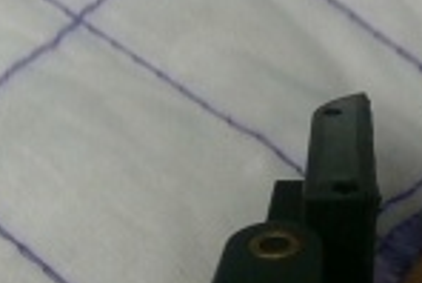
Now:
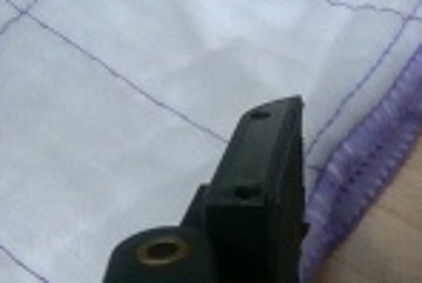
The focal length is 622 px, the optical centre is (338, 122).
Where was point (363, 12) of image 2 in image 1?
out of view
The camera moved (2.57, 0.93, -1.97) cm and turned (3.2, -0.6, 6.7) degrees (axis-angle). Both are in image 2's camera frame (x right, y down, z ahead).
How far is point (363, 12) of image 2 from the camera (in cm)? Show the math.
Match in image 1: out of view, so can't triangulate
Depth by eye ≈ 17.0 cm
